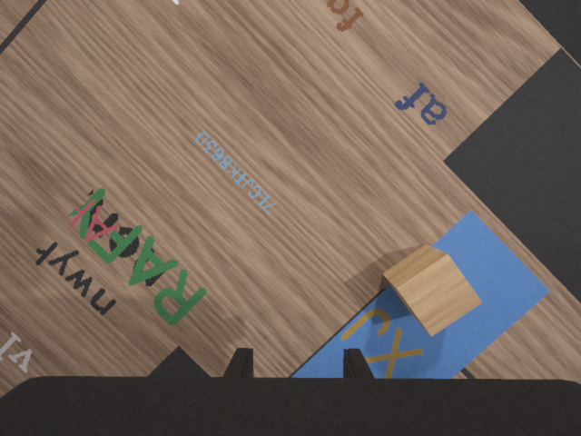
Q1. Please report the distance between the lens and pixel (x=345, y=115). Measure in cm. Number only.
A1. 18

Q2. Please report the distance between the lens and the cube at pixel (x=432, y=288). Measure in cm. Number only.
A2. 15

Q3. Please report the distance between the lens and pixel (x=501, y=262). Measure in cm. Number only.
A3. 18

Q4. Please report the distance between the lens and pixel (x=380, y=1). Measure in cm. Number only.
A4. 17

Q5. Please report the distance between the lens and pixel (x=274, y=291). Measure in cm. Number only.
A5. 18

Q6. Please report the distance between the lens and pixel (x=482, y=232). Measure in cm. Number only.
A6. 18

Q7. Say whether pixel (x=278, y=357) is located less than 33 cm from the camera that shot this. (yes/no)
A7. Yes.

